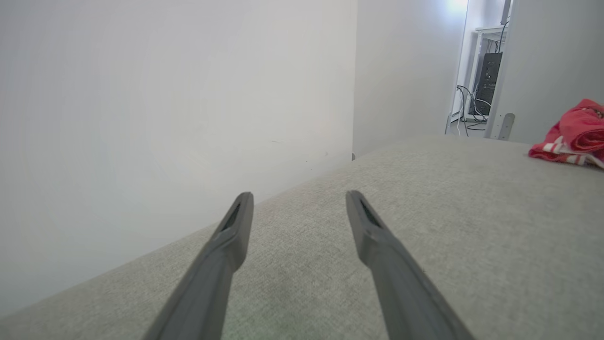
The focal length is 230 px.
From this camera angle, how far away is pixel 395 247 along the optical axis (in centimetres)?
7.2

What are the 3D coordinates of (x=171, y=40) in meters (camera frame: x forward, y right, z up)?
(0.293, -0.165, 0.154)

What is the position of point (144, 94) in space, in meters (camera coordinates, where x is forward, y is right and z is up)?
(0.289, -0.196, 0.084)

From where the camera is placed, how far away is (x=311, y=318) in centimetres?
12.7

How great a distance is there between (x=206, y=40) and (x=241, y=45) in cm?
5.4

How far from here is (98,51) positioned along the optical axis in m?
0.249

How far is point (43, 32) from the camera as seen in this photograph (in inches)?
8.46

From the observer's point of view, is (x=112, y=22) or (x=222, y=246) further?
(x=112, y=22)

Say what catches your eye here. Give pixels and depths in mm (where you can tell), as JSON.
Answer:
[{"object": "plain white wall", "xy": [164, 117], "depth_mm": 312}, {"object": "garment", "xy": [573, 137]}, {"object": "table", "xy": [424, 245]}]

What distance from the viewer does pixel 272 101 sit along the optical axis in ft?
1.373

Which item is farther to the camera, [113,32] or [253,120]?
[253,120]

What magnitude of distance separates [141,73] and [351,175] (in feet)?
0.970

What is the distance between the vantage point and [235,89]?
0.368m

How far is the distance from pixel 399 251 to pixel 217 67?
351 mm

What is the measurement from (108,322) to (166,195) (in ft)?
0.695

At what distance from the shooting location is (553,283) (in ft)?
0.413

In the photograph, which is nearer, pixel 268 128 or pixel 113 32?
pixel 113 32

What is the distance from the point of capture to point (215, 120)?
0.359 m
